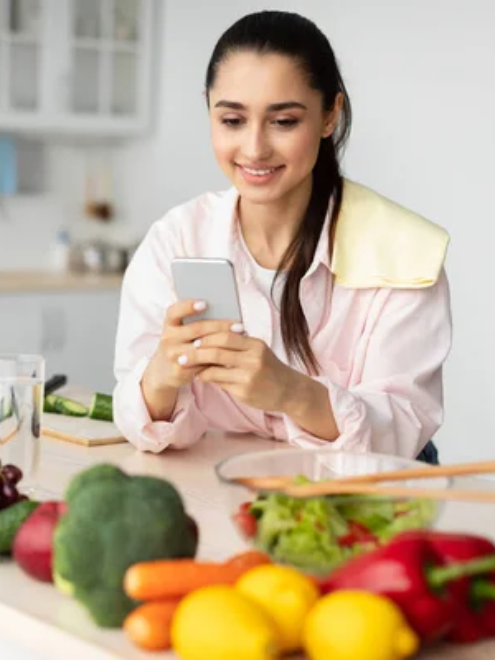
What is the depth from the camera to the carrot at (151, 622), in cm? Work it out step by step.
Opposite edges: (123, 626), (171, 626)
Physical size parallel to the image plane ≈ 3.9 cm
Size in pixels = 171 − 123 = 48 px
Focal length ≈ 1280 px
Distance = focal length × physical size / size in pixels = 1280 × 3.9 / 48 = 104.0 cm
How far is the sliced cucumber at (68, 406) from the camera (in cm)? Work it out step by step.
Opposite edges: (43, 401), (89, 409)
Physical size parallel to the image plane ≈ 7.9 cm
Size in pixels = √((89 − 43)² + (409 − 401)²) = 47 px
Distance = focal length × physical size / size in pixels = 1280 × 7.9 / 47 = 215.1 cm
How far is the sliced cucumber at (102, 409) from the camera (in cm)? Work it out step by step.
Opposite edges: (100, 392), (100, 420)
Physical size parallel to the image plane ≈ 4.7 cm
Size in pixels = 420 − 392 = 28 px
Distance = focal length × physical size / size in pixels = 1280 × 4.7 / 28 = 214.9 cm
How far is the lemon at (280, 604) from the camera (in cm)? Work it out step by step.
Opposite edges: (245, 573), (302, 648)
Physical size parallel to the image plane ≈ 7.6 cm
Size in pixels = √((302 − 245)² + (648 − 573)²) = 94 px
Distance = focal length × physical size / size in pixels = 1280 × 7.6 / 94 = 103.5 cm
